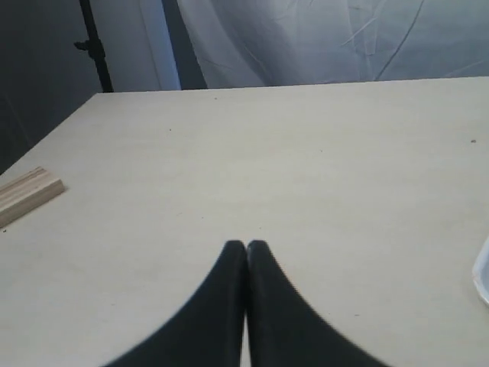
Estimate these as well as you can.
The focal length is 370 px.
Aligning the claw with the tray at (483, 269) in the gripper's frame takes 18.4 cm right and 10.6 cm down.
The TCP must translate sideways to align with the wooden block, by 24.8 cm left.
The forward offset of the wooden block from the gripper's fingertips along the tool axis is 29.3 cm.
